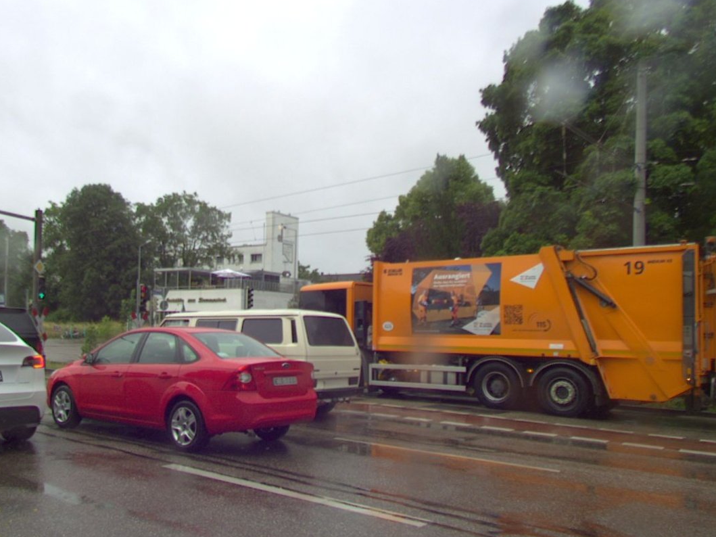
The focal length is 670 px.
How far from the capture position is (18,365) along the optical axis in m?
6.76

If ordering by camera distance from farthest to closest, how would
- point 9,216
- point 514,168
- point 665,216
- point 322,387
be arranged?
1. point 514,168
2. point 665,216
3. point 9,216
4. point 322,387

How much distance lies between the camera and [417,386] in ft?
51.3

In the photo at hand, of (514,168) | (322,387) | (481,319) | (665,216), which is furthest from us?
(514,168)

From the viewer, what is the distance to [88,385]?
29.0ft

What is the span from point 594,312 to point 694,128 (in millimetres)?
16840

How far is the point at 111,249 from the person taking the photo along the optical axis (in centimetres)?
7622

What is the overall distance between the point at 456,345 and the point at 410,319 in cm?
127

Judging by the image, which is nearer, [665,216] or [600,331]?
[600,331]

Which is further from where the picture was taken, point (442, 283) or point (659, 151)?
point (659, 151)

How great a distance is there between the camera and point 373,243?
64567 mm

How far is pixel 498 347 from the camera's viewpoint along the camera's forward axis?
14828mm

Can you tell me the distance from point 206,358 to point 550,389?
333 inches

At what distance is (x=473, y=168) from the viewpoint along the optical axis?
63921mm

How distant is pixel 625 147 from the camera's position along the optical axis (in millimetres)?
28108

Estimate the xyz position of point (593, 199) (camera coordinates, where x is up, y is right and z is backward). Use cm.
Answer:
(252, 884, -2791)

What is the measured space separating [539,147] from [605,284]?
57.5 ft

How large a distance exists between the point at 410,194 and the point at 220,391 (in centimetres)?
5759

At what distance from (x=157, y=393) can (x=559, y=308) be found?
29.3 ft

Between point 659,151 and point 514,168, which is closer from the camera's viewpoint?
point 659,151

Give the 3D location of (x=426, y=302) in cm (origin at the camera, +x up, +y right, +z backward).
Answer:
(-77, 150, -1583)

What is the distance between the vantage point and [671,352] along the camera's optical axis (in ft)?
43.4

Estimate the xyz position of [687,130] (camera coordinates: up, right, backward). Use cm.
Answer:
(492, 1195, -2751)
